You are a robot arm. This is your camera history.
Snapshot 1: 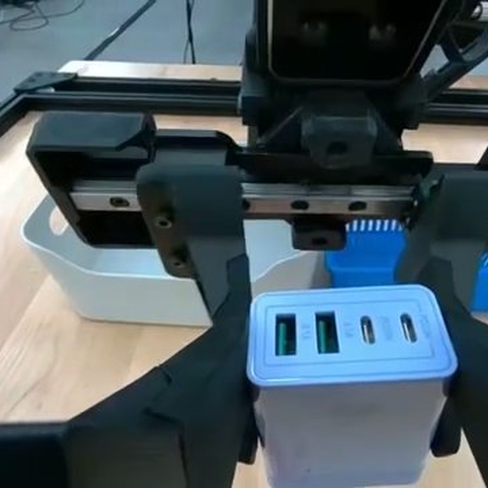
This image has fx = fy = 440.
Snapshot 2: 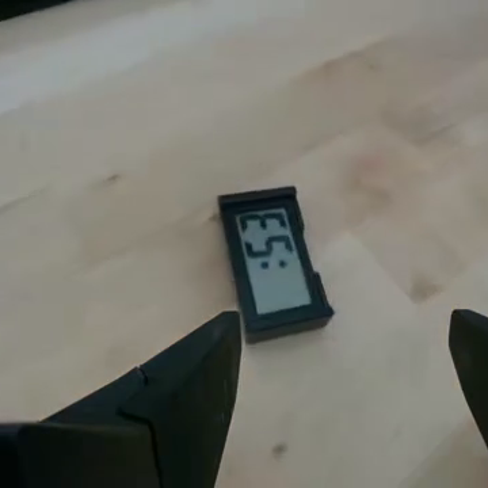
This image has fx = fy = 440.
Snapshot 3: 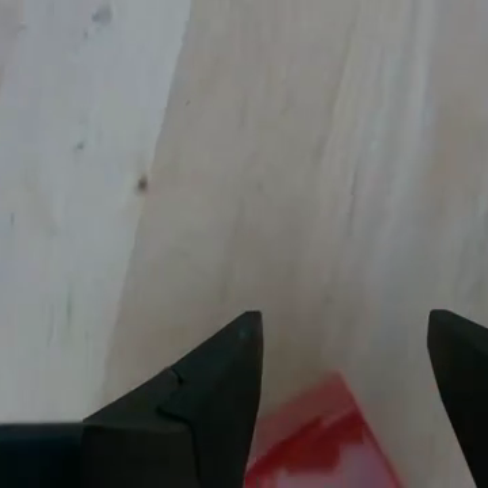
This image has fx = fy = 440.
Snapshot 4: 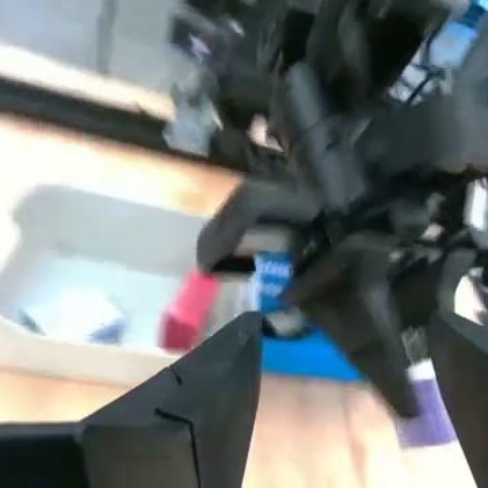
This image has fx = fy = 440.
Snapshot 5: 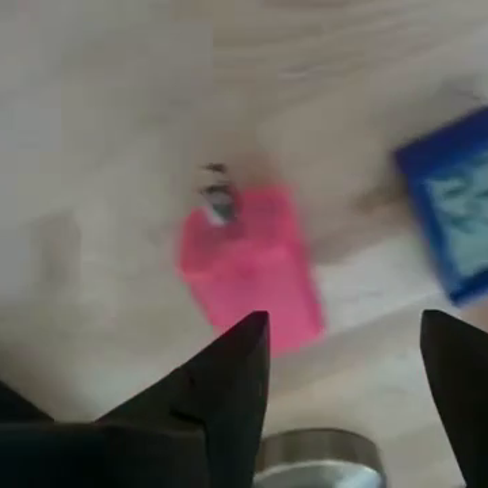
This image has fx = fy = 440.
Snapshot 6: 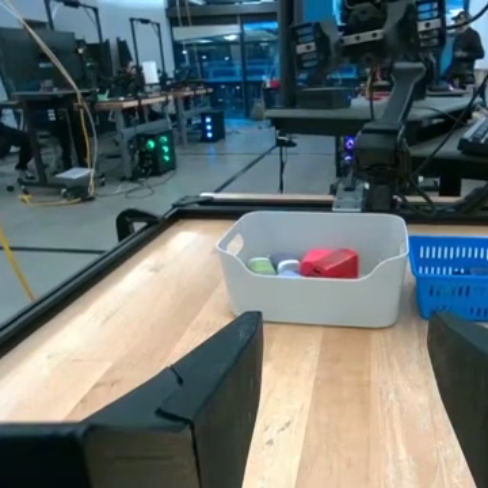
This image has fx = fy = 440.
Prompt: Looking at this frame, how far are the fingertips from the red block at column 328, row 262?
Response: around 38.6 cm

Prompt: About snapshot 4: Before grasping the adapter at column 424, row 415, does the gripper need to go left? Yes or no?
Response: no

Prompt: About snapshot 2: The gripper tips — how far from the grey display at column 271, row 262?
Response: around 7.5 cm

